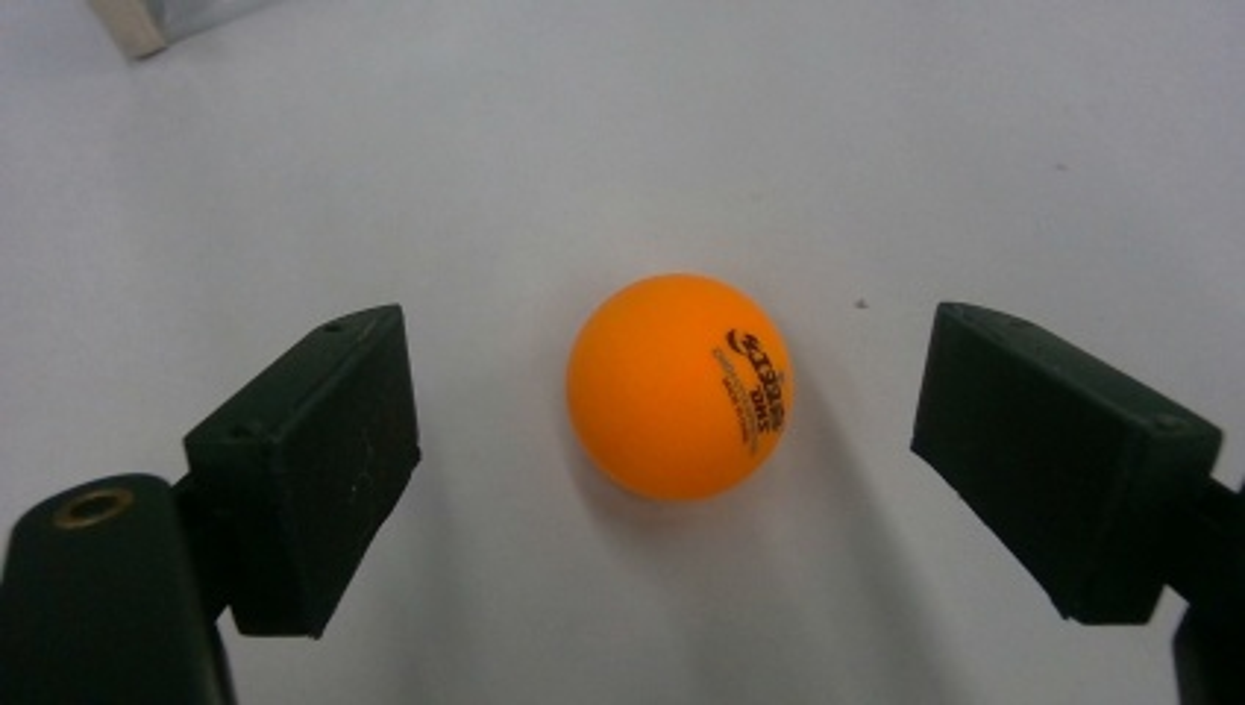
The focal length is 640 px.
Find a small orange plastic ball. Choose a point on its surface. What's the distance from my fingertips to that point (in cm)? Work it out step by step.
Where the fingertips would meet: pixel (671, 389), depth ≈ 11.2 cm
Small orange plastic ball: pixel (676, 386), depth ≈ 9.9 cm
Ahead = object depth - fingertip depth = 9.9 - 11.2 = -1.3 cm
Right of the fingertips ≈ 0.0 cm
Down from the fingertips ≈ -0.1 cm
Distance = sqrt(ahead^2 + right^2 + down^2) = sqrt((-1.3)^2 + 0.0^2 + (-0.1)^2) = 1.3 cm
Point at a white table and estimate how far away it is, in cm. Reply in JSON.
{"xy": [885, 151], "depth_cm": 15.1}
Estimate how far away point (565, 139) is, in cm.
15.6
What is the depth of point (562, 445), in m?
0.134
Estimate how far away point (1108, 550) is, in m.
0.068
